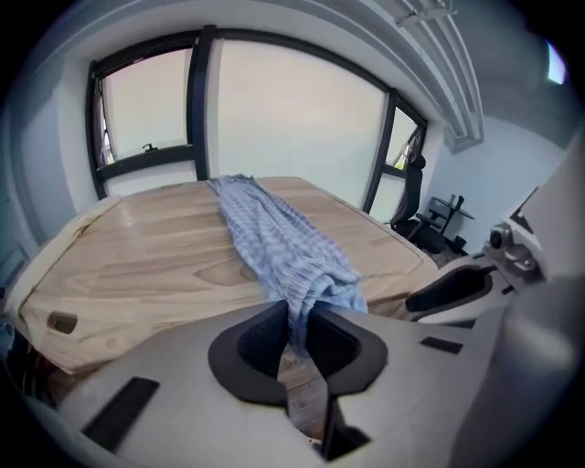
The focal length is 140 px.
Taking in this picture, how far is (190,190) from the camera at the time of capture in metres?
0.463

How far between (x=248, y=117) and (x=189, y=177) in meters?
0.596

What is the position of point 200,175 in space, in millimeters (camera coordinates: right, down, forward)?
(-617, -388, 782)

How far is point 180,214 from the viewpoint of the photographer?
29.6 centimetres

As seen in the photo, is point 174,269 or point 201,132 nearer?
point 174,269

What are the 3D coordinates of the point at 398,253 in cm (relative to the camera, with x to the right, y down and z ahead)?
(21.2, 4.0, 23.9)

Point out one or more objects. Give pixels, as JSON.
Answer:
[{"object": "fabric", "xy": [274, 242]}]

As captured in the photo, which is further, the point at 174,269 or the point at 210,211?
the point at 210,211

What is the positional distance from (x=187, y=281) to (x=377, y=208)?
2179 millimetres

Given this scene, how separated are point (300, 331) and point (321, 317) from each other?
0.030m

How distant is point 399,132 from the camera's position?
52.61 inches

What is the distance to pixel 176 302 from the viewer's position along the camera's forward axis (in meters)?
0.122

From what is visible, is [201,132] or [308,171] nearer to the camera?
[201,132]

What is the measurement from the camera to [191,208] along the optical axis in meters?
0.325

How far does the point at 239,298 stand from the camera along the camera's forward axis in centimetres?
14.2

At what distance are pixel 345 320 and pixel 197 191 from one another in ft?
1.928

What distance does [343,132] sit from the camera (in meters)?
1.068

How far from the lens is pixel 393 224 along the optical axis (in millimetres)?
1238
